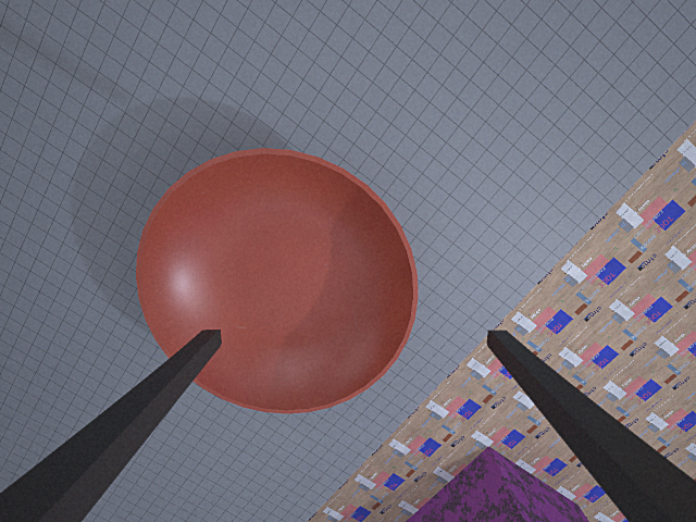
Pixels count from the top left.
Q: Depth estimate for the point at x=344, y=312, please. Tell me briefly.
A: That's 0.241 m.
Q: Give me the range from the camera to the point at x=0, y=395. Tell me briefly.
A: I'd estimate 0.278 m.
Q: Could you estimate how far the point at x=215, y=76 is from the camera? Tell me briefly.
A: 0.204 m.
Q: Estimate how far the point at x=231, y=420 lies from the bowl at x=278, y=278 in the physical scene. Tell me briefly.
A: Around 0.141 m, point to point.
Q: Say the depth of the bowl at x=278, y=278. Tell me briefly.
A: About 0.236 m.
